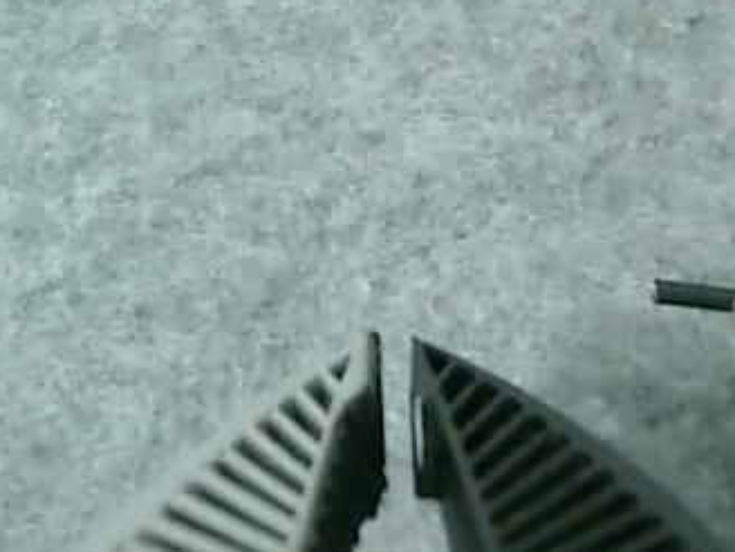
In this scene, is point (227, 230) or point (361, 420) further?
point (227, 230)

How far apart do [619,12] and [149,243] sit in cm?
9.9

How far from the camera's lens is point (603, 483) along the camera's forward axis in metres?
0.098

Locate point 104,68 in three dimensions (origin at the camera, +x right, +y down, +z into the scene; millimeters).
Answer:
(-52, -42, 207)

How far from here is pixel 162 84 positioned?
8.06 inches

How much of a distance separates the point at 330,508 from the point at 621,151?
0.105 metres

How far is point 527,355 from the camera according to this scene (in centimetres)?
17.3

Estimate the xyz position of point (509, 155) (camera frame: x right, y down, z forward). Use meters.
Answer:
(0.026, -0.022, 0.187)

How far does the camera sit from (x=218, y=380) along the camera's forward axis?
180 millimetres

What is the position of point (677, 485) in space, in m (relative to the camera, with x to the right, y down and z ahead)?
(0.049, 0.033, 0.162)

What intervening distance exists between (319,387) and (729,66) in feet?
0.369

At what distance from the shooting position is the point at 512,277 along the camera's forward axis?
0.178 m

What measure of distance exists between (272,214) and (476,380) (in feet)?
0.278

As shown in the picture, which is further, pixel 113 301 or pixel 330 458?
pixel 113 301

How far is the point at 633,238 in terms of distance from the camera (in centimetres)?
17.6

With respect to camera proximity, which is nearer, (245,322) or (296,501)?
(296,501)

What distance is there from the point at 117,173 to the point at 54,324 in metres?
0.031

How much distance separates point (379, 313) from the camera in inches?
7.11

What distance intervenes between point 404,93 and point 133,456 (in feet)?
0.267

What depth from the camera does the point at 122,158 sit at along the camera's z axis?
7.90 inches

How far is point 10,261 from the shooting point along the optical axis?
0.643ft
